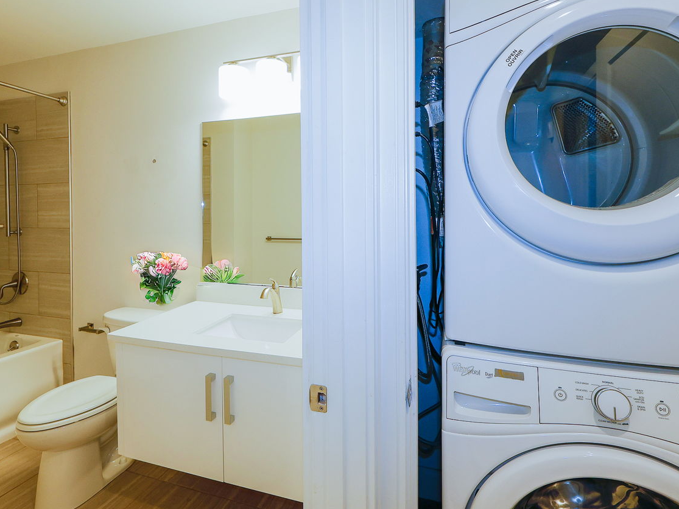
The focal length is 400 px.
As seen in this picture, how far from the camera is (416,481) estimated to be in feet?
3.08

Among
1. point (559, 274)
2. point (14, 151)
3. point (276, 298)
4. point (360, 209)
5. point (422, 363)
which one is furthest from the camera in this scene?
point (14, 151)

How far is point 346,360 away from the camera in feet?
2.42

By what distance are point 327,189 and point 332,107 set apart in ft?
0.47

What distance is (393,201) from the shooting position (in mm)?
758

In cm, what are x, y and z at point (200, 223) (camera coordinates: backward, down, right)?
(-208, -18, -75)

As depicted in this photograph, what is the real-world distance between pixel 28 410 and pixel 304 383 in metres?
1.52

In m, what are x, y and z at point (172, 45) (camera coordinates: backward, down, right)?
(-2.05, -1.16, -0.92)

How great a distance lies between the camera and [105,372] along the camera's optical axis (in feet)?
7.72

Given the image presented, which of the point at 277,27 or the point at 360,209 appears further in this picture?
the point at 277,27

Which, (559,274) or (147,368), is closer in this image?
(559,274)

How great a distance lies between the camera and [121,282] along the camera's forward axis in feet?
7.53

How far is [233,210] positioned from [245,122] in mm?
452

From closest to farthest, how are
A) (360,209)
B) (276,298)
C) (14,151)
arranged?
(360,209)
(276,298)
(14,151)

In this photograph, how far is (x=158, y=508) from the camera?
1718mm

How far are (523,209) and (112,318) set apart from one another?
2.08m

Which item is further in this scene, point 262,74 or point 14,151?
point 14,151

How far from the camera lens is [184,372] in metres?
1.44

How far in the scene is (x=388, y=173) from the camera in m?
0.74

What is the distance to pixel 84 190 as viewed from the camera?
233cm

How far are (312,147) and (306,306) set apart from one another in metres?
0.30

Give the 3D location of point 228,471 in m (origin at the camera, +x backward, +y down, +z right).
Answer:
(-1.44, 0.73, -0.39)

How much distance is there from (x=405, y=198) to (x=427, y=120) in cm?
41
